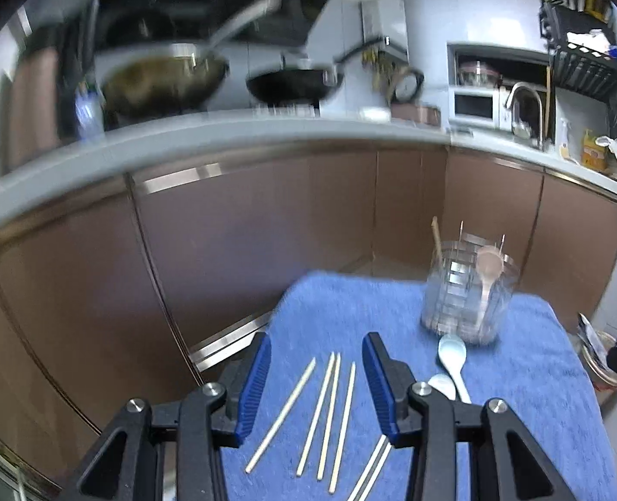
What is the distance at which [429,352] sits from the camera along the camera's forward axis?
0.359 meters

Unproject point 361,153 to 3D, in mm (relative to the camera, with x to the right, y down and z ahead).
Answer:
(126, -236, 602)

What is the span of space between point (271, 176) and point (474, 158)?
0.942 m

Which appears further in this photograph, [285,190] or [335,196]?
[335,196]

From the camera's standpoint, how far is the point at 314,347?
39.4 cm

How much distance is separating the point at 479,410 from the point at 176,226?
15.76 inches

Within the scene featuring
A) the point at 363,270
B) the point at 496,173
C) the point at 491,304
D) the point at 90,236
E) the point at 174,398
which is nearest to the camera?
the point at 90,236

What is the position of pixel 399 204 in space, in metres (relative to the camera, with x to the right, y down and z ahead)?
(0.287, -0.149, 0.803)

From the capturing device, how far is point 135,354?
1.144ft

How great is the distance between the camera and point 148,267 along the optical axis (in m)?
0.342

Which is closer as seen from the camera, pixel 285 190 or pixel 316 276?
pixel 285 190

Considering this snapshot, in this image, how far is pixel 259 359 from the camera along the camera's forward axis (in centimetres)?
9.9

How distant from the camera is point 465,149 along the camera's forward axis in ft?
3.080

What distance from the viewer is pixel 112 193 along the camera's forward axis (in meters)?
0.276

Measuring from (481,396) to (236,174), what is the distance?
0.496 meters

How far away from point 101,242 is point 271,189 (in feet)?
0.974

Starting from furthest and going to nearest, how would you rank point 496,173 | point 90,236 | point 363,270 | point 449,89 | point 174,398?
point 449,89
point 496,173
point 363,270
point 174,398
point 90,236

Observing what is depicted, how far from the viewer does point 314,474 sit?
208 mm

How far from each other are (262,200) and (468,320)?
15.68 inches

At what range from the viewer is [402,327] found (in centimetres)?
41.9

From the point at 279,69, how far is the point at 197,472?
2.626 ft

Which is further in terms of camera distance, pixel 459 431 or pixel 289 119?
pixel 289 119

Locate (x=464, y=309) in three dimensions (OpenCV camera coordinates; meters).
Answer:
(0.241, 0.088, 0.352)
